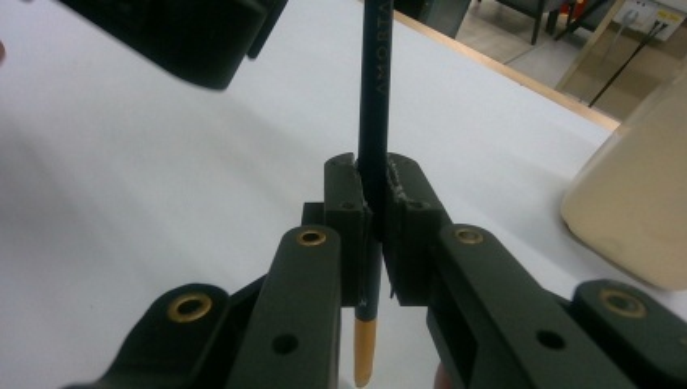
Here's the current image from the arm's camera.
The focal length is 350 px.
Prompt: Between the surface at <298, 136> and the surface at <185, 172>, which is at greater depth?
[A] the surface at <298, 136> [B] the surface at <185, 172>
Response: A

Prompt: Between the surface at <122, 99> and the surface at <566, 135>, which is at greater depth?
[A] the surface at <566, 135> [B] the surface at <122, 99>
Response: A

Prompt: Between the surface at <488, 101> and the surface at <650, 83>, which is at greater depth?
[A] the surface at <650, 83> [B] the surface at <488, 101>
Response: A

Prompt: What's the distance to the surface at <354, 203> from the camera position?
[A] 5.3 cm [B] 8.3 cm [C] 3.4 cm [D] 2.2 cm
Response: B

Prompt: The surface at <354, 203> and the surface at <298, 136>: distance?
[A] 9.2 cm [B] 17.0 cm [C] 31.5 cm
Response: B

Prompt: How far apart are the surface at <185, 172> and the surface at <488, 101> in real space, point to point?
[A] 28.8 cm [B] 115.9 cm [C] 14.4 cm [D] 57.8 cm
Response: A

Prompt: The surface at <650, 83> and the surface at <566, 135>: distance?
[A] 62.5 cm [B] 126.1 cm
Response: B

